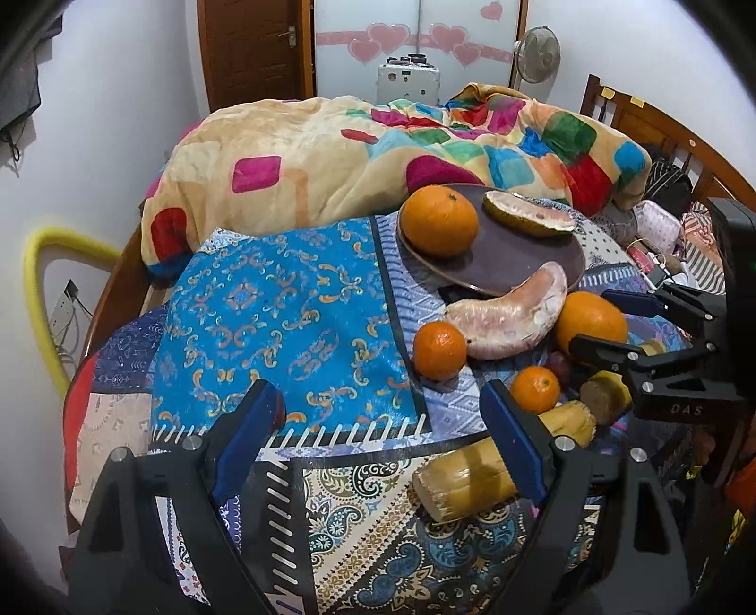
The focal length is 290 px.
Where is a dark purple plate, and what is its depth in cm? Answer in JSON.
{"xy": [502, 257], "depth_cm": 25.9}
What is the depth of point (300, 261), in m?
0.243
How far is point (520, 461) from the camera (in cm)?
7.0
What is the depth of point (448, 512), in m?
0.104
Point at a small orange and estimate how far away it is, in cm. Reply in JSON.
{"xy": [439, 347], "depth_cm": 16.6}
